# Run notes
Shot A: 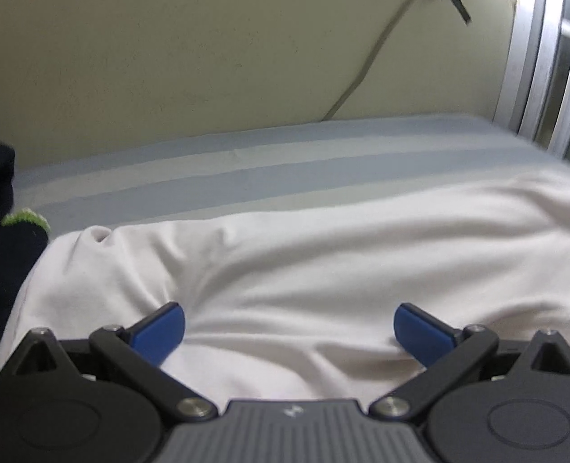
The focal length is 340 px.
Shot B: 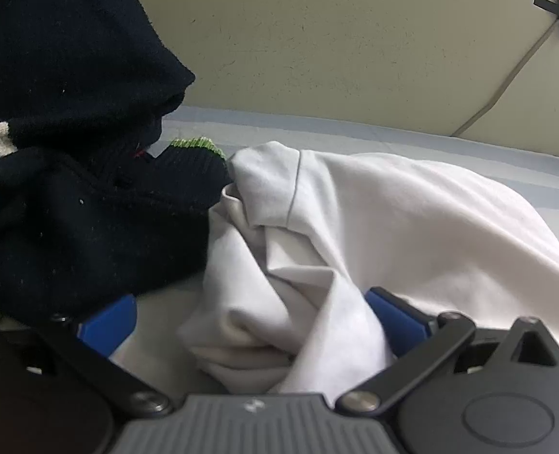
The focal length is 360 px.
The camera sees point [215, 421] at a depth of 6 cm.
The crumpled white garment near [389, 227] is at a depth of 16 cm.
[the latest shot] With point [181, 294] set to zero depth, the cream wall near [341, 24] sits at 21 cm.
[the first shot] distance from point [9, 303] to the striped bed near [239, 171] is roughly 26 cm
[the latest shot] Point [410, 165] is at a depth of 17 cm.
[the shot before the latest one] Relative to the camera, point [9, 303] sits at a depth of 15 cm.
